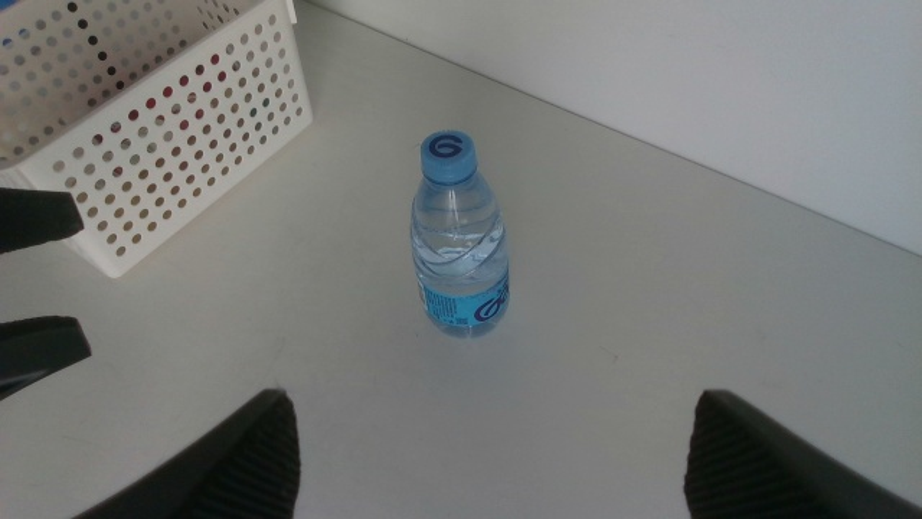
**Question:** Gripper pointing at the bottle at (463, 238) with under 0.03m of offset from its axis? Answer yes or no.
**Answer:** No.

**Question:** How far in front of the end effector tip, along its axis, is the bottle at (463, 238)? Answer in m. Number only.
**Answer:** 0.286

